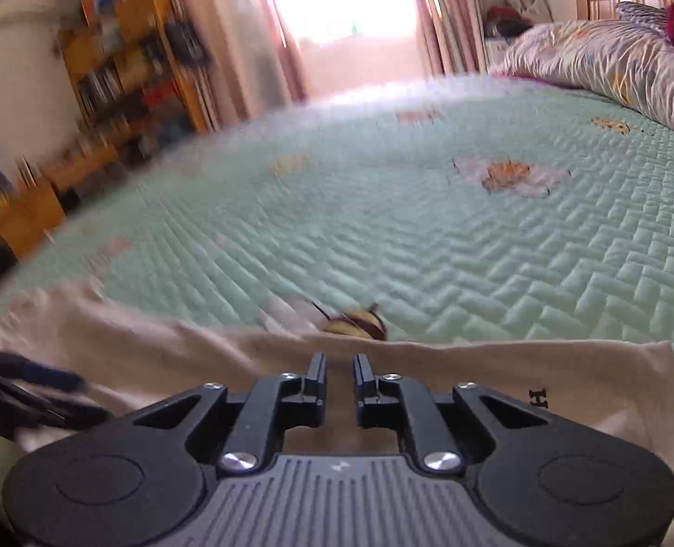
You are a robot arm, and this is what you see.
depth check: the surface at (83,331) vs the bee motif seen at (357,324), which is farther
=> The more distant is the surface at (83,331).
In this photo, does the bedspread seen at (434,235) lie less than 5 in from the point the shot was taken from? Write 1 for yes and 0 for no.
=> 0
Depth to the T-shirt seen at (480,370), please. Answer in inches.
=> 5.5 in.
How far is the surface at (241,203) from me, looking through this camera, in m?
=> About 0.448 m.
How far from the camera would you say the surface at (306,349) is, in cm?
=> I'd say 17.4 cm.
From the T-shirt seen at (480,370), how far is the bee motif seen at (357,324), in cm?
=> It's about 7.7 cm.
